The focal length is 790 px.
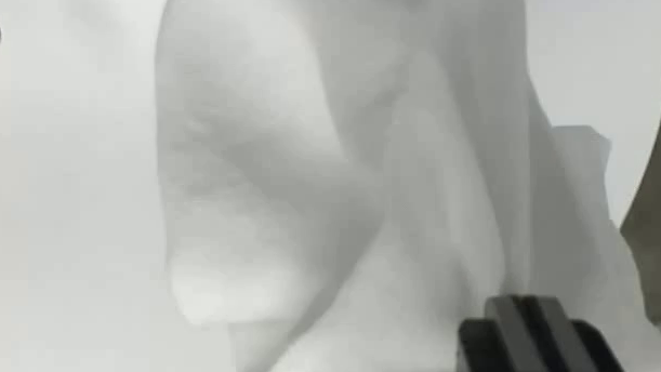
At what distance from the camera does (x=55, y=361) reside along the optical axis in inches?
31.31

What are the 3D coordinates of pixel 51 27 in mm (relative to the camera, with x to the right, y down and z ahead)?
(-219, -123, 656)

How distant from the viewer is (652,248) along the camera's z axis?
174.6cm

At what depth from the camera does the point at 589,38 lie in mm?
714

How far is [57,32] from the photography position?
65.9 cm

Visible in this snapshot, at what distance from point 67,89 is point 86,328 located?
0.796ft

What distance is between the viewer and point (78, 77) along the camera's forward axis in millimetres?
676

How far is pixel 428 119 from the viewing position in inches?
7.26

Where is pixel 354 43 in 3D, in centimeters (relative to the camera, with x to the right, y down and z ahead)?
(0.6, -3.4, 19.5)

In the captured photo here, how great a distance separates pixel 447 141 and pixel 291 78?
0.042 metres

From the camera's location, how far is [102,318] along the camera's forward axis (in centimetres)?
77.9

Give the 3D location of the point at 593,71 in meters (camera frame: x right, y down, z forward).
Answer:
(0.242, -0.104, 0.730)

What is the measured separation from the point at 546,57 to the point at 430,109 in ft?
1.861

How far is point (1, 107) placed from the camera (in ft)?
2.228

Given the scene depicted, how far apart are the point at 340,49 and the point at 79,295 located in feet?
2.080

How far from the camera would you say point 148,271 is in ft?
2.502

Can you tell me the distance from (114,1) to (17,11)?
7.3 cm
